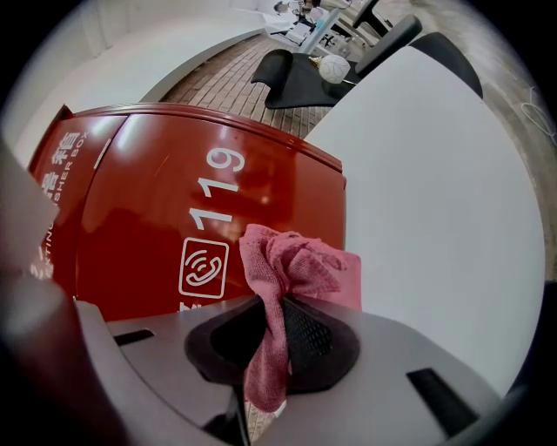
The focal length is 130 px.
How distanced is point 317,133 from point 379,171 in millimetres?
231

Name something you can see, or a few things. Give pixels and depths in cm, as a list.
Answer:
- cloth (292, 266): 10.2 cm

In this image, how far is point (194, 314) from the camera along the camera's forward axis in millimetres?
64

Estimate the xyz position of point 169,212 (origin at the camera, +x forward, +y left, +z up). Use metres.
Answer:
(0.089, 0.086, 0.014)

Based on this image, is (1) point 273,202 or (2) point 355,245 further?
(2) point 355,245

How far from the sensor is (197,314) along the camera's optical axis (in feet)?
0.214

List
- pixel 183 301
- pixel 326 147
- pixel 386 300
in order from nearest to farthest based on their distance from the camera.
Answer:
pixel 183 301 → pixel 386 300 → pixel 326 147

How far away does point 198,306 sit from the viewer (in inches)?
3.51

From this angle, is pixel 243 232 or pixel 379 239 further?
pixel 379 239

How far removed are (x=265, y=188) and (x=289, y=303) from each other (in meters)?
0.102

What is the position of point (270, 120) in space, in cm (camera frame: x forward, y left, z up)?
(62.2, 2.7, 62.7)

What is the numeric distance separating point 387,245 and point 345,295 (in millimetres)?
78

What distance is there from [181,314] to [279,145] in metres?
0.177

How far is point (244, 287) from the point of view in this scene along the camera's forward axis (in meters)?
0.104

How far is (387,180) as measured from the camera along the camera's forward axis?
0.420 feet

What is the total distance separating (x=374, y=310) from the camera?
0.381 ft

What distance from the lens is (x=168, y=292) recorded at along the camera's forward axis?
0.270 ft

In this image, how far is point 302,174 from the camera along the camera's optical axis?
14.1 centimetres
